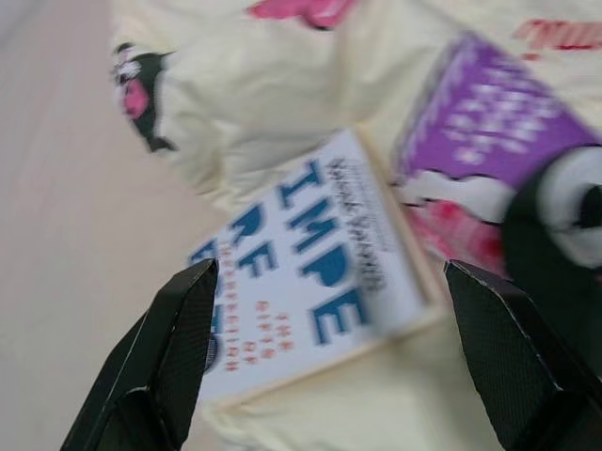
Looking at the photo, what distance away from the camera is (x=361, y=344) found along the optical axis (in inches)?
7.33

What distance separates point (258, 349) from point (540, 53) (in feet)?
0.77

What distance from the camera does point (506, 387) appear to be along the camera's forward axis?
7.8 cm

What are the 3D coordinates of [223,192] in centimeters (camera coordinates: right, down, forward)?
(-6.0, -2.2, 29.4)

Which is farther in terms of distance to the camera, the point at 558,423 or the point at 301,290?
the point at 301,290

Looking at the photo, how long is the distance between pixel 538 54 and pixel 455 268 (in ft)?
0.57

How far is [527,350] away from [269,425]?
0.587 ft

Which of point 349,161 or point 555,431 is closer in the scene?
point 555,431

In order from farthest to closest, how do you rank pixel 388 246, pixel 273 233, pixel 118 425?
pixel 273 233, pixel 388 246, pixel 118 425

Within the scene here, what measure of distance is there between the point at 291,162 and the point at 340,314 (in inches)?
4.58

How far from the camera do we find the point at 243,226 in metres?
0.28

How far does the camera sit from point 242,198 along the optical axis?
11.31 inches

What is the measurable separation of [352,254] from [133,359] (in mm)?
149

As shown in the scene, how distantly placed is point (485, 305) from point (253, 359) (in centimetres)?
16.8

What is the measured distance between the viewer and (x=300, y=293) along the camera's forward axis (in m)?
0.22

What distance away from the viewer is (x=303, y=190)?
24.8 cm

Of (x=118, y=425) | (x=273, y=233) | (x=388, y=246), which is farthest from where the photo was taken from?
(x=273, y=233)

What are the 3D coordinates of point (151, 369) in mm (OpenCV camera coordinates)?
(-26, 26, 67)

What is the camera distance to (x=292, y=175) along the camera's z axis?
25.8 centimetres

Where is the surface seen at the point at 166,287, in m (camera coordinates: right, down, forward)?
(-0.031, 0.016, 0.088)

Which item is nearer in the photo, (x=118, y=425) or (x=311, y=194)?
(x=118, y=425)

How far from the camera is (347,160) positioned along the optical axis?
0.754 ft

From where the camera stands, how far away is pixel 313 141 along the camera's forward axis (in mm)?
256
